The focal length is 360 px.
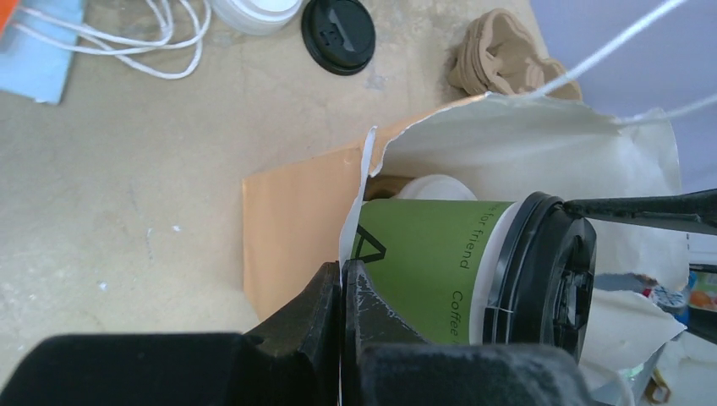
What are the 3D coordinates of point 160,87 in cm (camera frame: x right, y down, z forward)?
(-18.0, -10.5, 31.8)

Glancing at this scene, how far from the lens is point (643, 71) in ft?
1.854

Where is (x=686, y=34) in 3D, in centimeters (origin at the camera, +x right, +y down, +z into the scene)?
(45.1, -24.1, 50.4)

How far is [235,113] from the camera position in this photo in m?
0.351

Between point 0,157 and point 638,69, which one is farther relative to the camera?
point 638,69

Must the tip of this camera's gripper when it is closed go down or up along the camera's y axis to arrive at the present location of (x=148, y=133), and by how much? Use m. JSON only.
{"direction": "up", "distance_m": 0.089}

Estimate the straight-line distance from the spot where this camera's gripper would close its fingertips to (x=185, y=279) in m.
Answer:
0.243

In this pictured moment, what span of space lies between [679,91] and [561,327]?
604 millimetres

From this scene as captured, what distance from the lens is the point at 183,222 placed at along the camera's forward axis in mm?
329

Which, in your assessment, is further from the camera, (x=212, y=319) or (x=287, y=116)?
(x=287, y=116)

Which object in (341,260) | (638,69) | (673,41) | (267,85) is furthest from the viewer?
(638,69)

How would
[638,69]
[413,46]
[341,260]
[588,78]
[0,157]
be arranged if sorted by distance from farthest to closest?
[588,78] > [638,69] > [413,46] > [0,157] > [341,260]

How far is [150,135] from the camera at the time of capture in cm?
31.4

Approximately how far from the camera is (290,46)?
379 mm

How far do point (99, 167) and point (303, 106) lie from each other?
194mm

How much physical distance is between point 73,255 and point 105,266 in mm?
23

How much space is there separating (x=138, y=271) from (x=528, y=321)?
31.4 cm

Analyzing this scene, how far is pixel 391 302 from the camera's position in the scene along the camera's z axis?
0.519 ft

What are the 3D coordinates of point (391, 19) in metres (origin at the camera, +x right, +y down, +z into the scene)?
(0.033, -0.230, 0.445)

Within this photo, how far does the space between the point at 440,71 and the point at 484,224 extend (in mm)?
398

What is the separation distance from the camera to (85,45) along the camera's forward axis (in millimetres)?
289

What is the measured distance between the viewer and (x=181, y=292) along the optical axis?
328 mm

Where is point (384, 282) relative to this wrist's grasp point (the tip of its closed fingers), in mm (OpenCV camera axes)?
(17, 9, 15)

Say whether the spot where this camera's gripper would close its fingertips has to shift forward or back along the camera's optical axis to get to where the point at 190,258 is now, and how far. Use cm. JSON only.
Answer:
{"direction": "forward", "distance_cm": 18.4}

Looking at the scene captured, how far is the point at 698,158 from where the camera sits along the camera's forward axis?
579mm

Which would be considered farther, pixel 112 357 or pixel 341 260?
pixel 341 260

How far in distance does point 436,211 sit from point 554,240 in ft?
0.159
